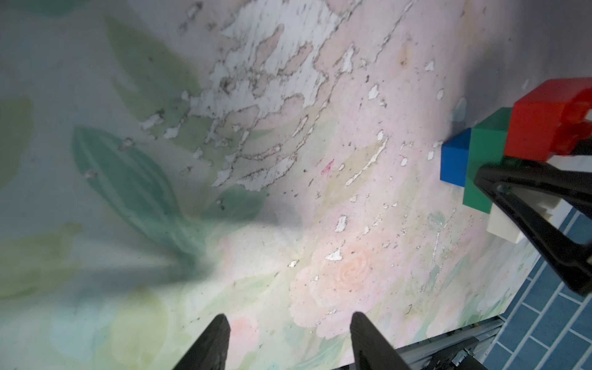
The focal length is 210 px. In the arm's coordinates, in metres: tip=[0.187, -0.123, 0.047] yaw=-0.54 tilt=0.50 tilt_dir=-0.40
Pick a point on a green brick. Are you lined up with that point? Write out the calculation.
Green brick: at (490, 133)
Going straight down, the gripper lands at: (262, 266)
Offset right in the picture ≈ 0.146 m
Offset up in the picture ≈ 0.067 m
Picture right, in the arm's axes = (cos(yaw), sin(yaw)) = (cos(-0.54), sin(-0.54)) = (0.858, -0.514)
Picture up, in the arm's axes = (-sin(yaw), cos(yaw)) = (0.514, 0.858)
Move = offset right × picture right + offset up × picture up = 0.146 × (0.858, -0.514) + 0.067 × (0.514, 0.858) = (0.160, -0.018) m
Goal = tip + move = (0.187, -0.123) + (0.160, -0.018) = (0.347, -0.141) m
Length of the move = √(0.160² + (-0.018)²) = 0.161 m
Lined up (within 0.02 m)? 0.161 ≥ 0.02, so no
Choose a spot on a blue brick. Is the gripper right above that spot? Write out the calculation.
Blue brick: at (455, 148)
Going straight down, the gripper lands at: (262, 266)
Offset right in the picture ≈ 0.155 m
Offset up in the picture ≈ 0.053 m
Picture right, in the arm's axes = (cos(yaw), sin(yaw)) = (cos(-0.54), sin(-0.54)) = (0.858, -0.514)
Picture up, in the arm's axes = (-sin(yaw), cos(yaw)) = (0.514, 0.858)
Move = offset right × picture right + offset up × picture up = 0.155 × (0.858, -0.514) + 0.053 × (0.514, 0.858) = (0.160, -0.034) m
Goal = tip + move = (0.187, -0.123) + (0.160, -0.034) = (0.347, -0.157) m
Length of the move = √(0.160² + (-0.034)²) = 0.164 m
Lined up (within 0.02 m)? 0.164 ≥ 0.02, so no
